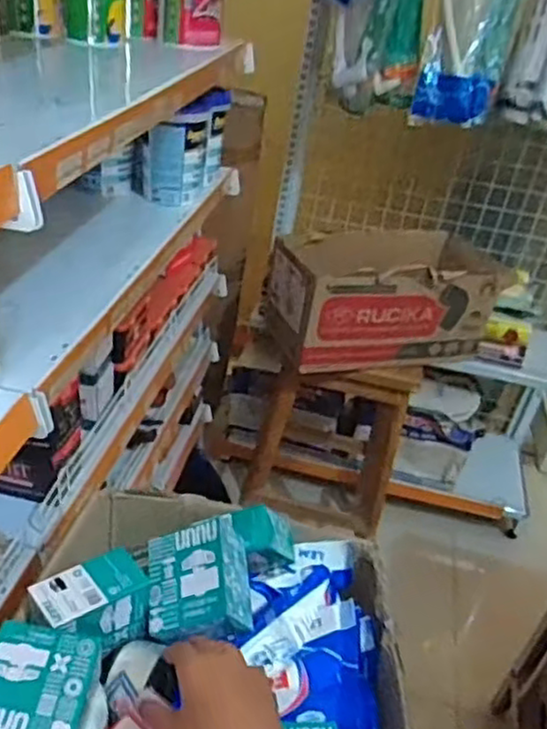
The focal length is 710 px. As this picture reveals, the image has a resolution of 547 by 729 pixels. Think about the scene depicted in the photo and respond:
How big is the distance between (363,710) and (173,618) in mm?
190

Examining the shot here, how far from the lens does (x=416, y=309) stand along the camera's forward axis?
159.4 cm

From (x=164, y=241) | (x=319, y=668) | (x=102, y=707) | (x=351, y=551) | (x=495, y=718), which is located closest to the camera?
(x=102, y=707)

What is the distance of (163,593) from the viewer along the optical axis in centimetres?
64.9

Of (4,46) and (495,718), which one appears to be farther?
(495,718)

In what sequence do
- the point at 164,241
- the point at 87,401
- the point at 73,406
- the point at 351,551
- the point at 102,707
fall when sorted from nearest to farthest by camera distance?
the point at 102,707
the point at 351,551
the point at 73,406
the point at 87,401
the point at 164,241

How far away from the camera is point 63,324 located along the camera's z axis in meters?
0.831

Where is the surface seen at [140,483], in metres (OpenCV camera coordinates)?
(-0.246, 0.221, 1.277)

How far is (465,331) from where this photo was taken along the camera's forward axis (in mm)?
1709

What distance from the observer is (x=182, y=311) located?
55.35 inches

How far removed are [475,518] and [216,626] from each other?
1.950m

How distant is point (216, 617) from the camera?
2.032ft

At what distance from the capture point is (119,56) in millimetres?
1313

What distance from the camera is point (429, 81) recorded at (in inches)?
78.03

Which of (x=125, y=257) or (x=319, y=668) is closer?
(x=319, y=668)

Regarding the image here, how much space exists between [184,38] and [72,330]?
0.715m

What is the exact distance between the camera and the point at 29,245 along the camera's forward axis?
1037mm

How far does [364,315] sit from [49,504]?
2.829ft

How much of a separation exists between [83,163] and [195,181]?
62.6cm

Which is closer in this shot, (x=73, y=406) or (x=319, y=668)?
(x=319, y=668)

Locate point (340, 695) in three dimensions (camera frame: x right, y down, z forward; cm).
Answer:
(6.2, 30.2, 62.4)

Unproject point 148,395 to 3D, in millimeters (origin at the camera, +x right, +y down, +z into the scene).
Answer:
(-221, 55, 1226)

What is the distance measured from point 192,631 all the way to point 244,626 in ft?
0.160
